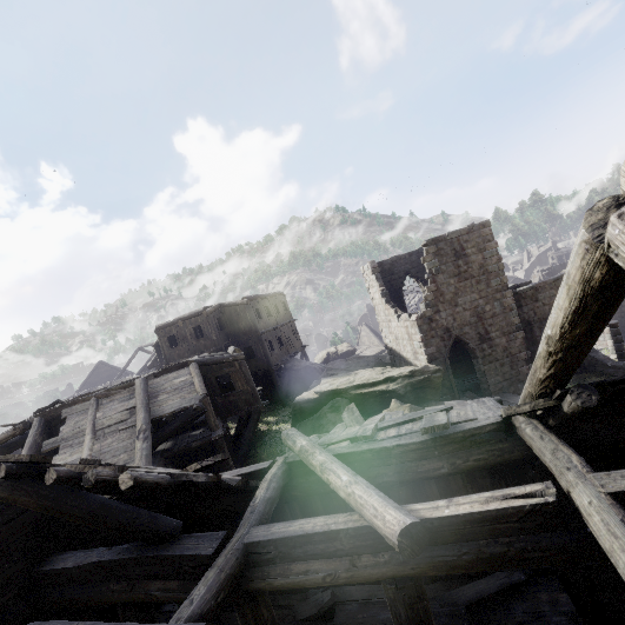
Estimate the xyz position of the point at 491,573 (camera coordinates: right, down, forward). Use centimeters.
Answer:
(341, 504, 714)

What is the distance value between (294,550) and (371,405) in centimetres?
1517

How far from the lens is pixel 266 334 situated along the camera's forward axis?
96.8ft

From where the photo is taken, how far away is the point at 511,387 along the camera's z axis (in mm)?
22460

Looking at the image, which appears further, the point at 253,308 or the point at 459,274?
the point at 253,308

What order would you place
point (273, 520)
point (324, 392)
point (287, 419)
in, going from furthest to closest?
point (287, 419)
point (324, 392)
point (273, 520)

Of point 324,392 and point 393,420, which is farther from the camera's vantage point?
point 324,392

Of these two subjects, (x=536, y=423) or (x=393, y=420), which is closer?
(x=536, y=423)

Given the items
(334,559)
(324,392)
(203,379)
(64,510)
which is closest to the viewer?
(334,559)

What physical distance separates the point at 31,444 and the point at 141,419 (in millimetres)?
4796

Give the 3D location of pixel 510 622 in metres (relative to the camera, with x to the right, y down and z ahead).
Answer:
(3.28, 5.18, 6.18)

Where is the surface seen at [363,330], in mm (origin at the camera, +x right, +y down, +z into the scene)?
(6481, 2526, 50055)

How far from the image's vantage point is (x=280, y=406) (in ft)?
93.5

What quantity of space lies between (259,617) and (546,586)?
5.13 m

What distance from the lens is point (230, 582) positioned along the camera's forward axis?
4.75 m

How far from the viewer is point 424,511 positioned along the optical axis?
15.9 ft

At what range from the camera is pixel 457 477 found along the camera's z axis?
7.12m

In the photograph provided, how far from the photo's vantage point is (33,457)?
5.21 metres

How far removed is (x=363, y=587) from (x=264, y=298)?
2571 centimetres

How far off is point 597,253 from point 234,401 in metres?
17.0

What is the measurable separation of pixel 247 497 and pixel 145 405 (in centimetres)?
885

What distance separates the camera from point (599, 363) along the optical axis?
77.8ft

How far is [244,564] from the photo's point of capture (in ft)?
16.9
